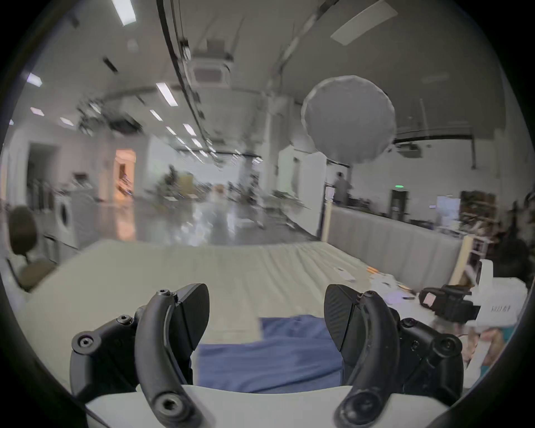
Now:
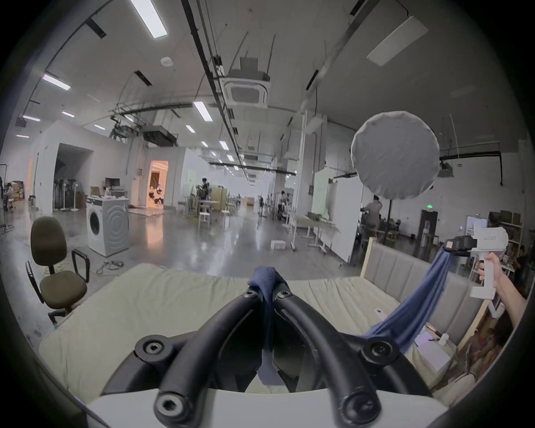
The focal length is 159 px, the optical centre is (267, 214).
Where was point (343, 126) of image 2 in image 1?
hidden
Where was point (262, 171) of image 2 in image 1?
[230, 155]
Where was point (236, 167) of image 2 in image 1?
[203, 153]
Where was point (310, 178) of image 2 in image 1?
[275, 159]
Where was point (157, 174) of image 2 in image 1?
[124, 165]
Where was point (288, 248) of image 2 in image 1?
[256, 226]
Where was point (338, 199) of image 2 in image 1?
[303, 176]
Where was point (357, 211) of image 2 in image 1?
[321, 185]
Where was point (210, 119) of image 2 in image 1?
[175, 103]
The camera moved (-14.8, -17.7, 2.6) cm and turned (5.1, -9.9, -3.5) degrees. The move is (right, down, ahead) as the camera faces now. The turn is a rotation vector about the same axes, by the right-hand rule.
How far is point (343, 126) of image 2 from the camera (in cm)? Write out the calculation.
In image 1: hidden, so can't triangulate
Depth by eye: about 645.5 cm
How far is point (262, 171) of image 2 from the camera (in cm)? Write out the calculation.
In image 1: (230, 155)
Lens distortion: small
Corrected for the turn = (230, 155) rotated by (-5.1, 9.9, 3.5) degrees = (262, 171)
Disparity in x = 262 - 262 = 0 px, too small to triangulate
Depth by eye: about 792.2 cm
